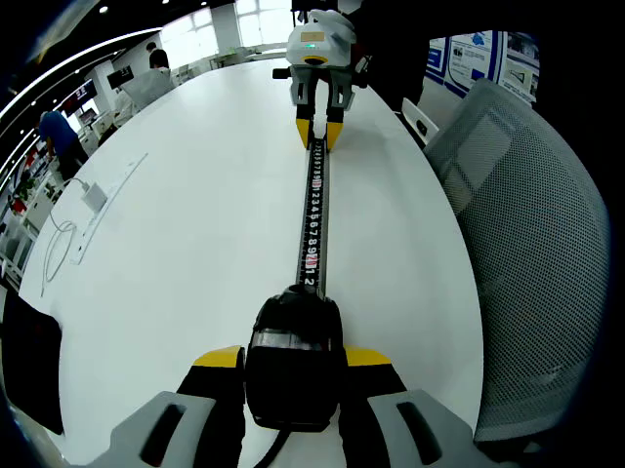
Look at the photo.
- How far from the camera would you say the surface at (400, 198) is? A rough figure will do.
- The camera is 9 inches from the surface at (400, 198).
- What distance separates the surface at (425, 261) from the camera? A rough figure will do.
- That's 7 inches.
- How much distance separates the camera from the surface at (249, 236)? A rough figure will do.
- 8 inches, roughly.
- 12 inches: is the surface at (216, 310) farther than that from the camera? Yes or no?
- no
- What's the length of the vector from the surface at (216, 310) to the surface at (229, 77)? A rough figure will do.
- It's about 43 inches.
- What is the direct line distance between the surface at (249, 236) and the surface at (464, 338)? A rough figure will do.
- Looks like 10 inches.
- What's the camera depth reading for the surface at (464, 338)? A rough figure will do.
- The depth is 6 inches.
